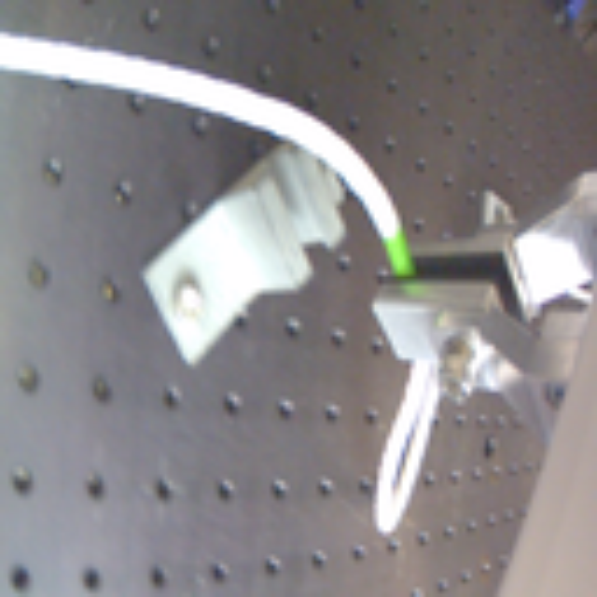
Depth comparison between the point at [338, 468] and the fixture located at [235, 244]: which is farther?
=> The point at [338, 468].
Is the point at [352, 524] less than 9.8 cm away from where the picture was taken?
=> Nope.
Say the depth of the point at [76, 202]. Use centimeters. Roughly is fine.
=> 15 cm.
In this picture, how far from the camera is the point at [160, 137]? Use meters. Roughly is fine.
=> 0.17 m.
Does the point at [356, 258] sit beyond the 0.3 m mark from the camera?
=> Nope.
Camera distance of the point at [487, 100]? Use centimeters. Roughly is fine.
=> 30 cm.
